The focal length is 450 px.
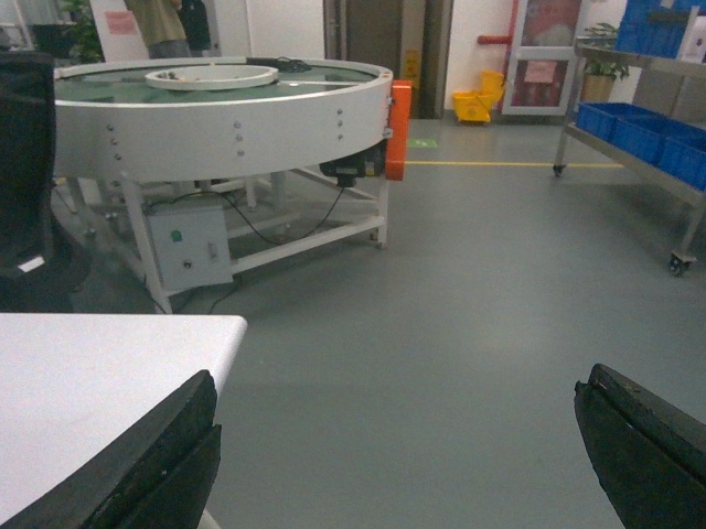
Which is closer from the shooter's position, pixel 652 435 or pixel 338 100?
pixel 652 435

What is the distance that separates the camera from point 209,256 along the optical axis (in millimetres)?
1692

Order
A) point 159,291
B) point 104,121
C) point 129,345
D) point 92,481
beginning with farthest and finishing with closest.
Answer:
point 159,291
point 104,121
point 129,345
point 92,481

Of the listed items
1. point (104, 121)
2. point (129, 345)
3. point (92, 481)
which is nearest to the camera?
point (92, 481)

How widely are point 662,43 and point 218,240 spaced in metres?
2.626

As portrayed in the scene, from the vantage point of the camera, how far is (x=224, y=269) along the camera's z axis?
5.711ft

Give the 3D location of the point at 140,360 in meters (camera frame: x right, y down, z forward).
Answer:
(-0.245, 0.093, 0.487)

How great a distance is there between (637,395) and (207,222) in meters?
1.679

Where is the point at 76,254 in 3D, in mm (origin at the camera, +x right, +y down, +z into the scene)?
(-836, -66, 1290)

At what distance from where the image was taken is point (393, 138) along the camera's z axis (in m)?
1.999

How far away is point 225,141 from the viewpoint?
4.742 ft

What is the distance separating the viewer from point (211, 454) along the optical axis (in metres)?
0.094

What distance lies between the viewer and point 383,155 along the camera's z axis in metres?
2.015

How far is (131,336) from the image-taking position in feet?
1.716

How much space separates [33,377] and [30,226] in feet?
2.856

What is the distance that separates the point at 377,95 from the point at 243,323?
1.499m

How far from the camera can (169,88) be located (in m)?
1.918

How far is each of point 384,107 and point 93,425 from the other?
1.755 m

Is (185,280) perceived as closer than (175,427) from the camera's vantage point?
No

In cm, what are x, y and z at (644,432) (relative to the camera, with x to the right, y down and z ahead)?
(5.2, 2.9, 8.2)

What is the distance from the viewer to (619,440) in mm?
89

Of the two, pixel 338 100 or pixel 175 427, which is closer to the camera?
pixel 175 427
